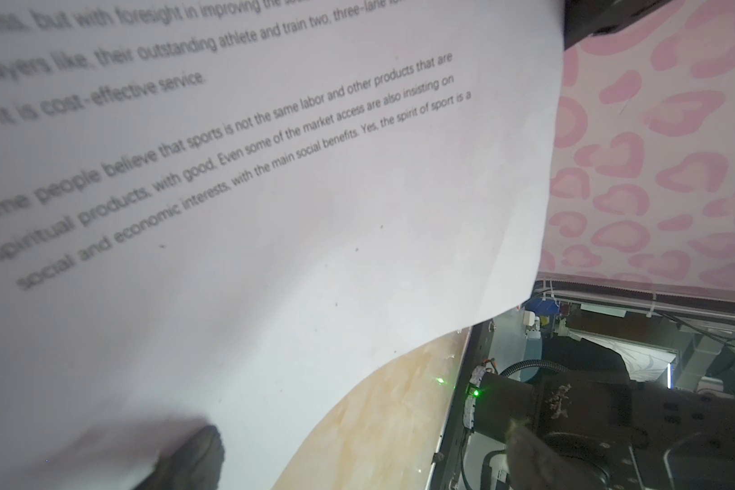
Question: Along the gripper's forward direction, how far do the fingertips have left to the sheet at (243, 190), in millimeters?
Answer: 25 mm.

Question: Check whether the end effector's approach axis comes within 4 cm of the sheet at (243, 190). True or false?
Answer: False

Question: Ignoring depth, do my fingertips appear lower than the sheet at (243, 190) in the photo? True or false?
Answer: True.

